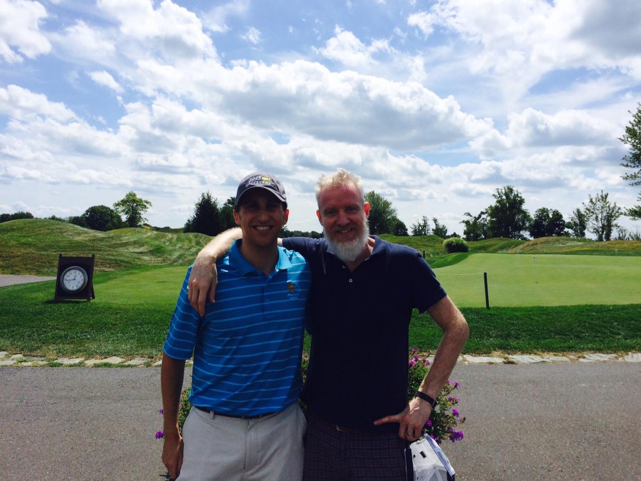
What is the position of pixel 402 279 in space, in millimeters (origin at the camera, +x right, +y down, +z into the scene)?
(496, 233, 2724)

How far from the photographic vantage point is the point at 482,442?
4.86 metres

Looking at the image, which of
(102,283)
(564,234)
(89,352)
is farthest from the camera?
(564,234)

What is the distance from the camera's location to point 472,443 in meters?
4.85

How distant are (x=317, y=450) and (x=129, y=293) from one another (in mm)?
12417

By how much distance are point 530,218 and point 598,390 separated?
2889 inches

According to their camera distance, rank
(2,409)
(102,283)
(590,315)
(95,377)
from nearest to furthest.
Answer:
1. (2,409)
2. (95,377)
3. (590,315)
4. (102,283)

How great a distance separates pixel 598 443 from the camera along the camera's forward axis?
481cm

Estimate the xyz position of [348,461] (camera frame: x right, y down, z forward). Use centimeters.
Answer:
(16, 127, 259)

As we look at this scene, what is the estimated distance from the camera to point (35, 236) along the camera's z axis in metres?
34.2

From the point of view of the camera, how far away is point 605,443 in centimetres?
483

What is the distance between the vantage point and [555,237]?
168ft

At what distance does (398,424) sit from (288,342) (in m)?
0.81

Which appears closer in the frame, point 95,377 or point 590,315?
point 95,377

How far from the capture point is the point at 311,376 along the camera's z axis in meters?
2.81

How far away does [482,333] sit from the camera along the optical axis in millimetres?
9176

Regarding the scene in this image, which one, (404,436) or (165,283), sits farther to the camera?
(165,283)

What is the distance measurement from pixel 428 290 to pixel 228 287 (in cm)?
117

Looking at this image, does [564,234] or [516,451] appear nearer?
[516,451]

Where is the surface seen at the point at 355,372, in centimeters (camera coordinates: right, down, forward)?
(20, 77, 263)

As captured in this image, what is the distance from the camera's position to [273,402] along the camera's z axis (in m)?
2.52

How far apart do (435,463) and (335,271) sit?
4.24 feet

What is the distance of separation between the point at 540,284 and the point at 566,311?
4.19 meters
